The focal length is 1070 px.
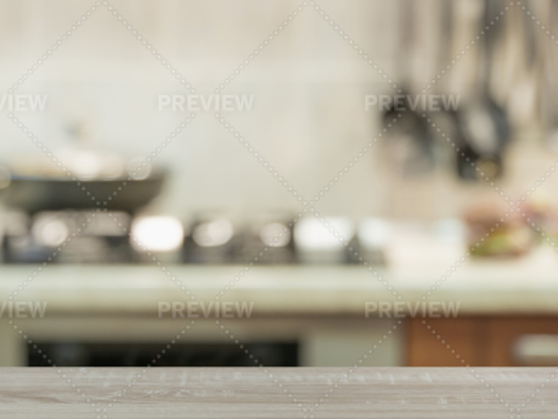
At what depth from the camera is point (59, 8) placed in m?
2.41

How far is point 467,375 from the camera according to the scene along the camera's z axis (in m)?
1.03

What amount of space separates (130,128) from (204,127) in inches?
6.6

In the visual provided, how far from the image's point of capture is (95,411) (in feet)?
2.90

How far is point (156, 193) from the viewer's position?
222 cm

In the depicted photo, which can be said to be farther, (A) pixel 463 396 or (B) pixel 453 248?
(B) pixel 453 248

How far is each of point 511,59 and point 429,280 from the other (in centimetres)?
69

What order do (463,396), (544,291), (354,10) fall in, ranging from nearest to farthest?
(463,396)
(544,291)
(354,10)

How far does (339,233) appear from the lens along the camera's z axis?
2152 mm

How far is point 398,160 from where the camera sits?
7.92 ft

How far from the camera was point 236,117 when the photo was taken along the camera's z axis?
7.94 ft

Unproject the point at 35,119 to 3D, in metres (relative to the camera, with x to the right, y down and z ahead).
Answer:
(-0.55, -0.20, 2.42)

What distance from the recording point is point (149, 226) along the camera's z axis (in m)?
2.30

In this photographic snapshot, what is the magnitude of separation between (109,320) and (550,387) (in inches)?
42.5

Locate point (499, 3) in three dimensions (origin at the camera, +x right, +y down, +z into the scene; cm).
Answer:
(49, -45, 234)

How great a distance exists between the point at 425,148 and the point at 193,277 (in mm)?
726

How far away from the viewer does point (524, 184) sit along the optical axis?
7.82ft

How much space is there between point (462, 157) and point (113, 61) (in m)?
0.81

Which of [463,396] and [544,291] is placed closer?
[463,396]

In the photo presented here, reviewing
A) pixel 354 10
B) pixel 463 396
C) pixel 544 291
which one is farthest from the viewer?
pixel 354 10

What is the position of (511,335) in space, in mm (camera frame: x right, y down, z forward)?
(414, 224, 1889)

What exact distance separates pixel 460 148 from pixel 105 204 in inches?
31.3

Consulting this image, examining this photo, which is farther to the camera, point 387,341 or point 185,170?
point 185,170
